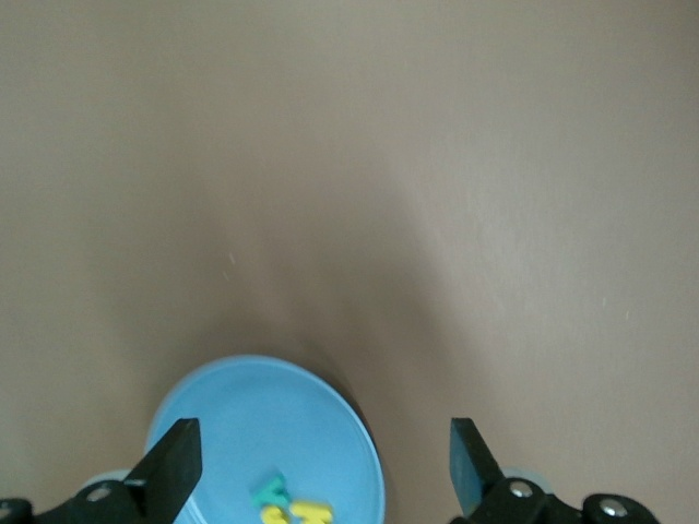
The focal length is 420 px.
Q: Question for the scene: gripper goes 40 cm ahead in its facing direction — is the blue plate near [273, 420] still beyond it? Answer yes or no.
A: no
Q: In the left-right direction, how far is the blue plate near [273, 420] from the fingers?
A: Roughly 5.6 cm to the left.
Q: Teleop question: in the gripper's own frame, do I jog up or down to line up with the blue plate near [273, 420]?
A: Move down.
